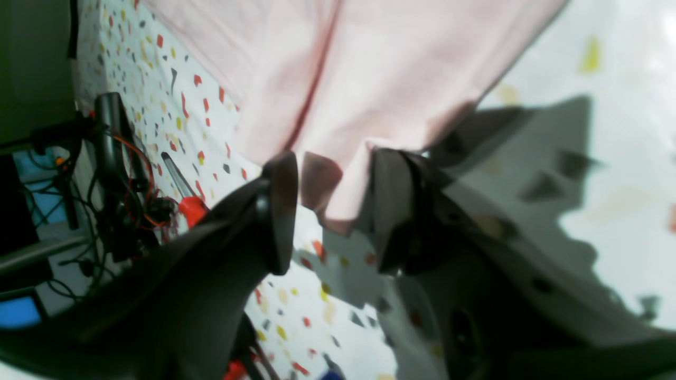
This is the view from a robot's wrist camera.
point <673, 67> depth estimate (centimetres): 7.2
